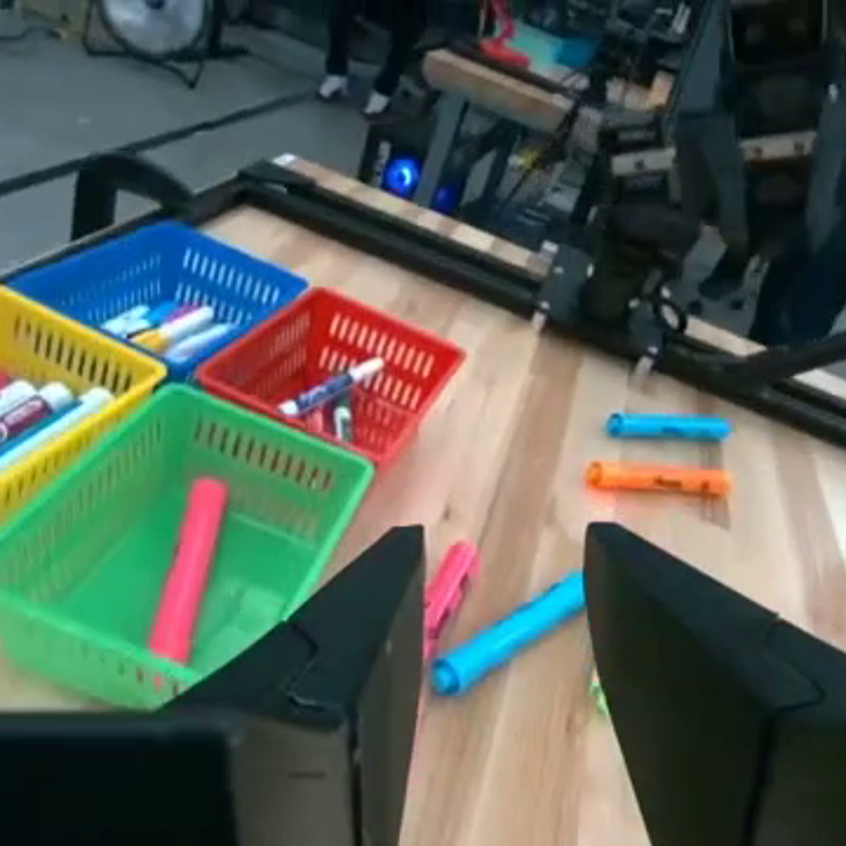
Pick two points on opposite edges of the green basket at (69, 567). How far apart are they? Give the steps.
True span: about 15.3 cm
Opposite edges: (31, 669), (300, 434)
Span in the image = sqrt((300 - 31)^2 + (669 - 434)^2) = 357 px
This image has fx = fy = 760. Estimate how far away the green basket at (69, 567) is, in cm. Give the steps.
Depth = focal length * true span / span in the image = 760 * 15.3 / 357 = 32.6 cm
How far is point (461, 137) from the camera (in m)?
1.991
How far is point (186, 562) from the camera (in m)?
0.345
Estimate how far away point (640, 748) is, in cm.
8.7
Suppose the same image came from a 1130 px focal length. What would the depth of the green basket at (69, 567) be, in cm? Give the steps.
Depth = focal length * true span / span in the image = 1130 * 15.3 / 357 = 48.4 cm
